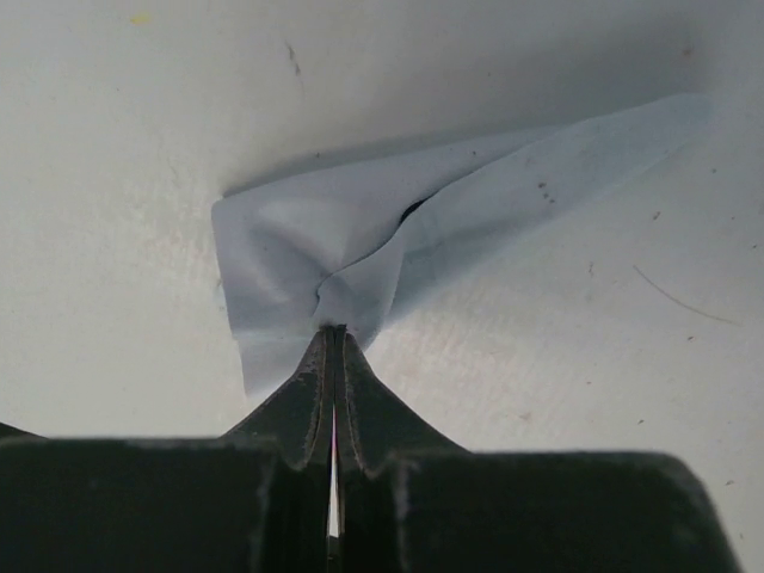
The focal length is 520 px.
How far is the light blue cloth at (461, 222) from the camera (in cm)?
14.9
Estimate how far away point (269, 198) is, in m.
0.150
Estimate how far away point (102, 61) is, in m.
0.142
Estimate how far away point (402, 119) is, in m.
0.139
